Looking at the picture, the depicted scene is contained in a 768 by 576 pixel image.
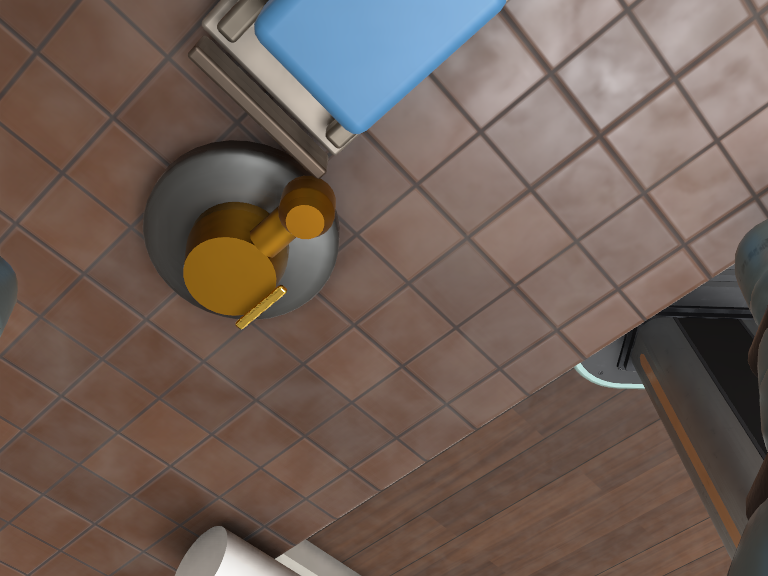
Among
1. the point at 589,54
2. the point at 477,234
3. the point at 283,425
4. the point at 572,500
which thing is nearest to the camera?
the point at 589,54

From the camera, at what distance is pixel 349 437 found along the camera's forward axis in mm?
543

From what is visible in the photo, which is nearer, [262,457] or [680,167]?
[680,167]

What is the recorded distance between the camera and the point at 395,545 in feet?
6.034

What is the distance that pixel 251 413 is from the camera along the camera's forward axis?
0.528 meters

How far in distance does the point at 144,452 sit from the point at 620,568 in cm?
171.4

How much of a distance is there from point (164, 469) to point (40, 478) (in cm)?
10.0

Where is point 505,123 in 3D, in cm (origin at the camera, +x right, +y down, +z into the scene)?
(7.1, -9.6, 41.0)

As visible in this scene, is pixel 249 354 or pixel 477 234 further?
pixel 249 354

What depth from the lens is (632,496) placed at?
1.755 m

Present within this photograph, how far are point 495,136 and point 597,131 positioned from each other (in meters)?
0.060

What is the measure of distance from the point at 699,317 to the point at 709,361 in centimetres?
11.6

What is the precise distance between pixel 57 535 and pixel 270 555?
18.0cm

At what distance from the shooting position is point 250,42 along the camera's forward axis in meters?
0.369

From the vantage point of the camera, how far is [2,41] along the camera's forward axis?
1.248 ft

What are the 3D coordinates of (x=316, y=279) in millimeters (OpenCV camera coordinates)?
(-42, -5, 443)

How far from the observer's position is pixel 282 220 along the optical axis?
14.51 inches

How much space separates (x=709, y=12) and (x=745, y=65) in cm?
3.9

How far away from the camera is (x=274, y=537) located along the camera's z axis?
0.605 metres

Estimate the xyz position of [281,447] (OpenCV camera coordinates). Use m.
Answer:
(-0.080, 0.124, 0.548)

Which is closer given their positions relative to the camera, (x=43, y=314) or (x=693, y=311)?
(x=43, y=314)

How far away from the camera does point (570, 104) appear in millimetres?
405

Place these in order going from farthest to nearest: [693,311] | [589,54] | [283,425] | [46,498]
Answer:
[693,311]
[46,498]
[283,425]
[589,54]
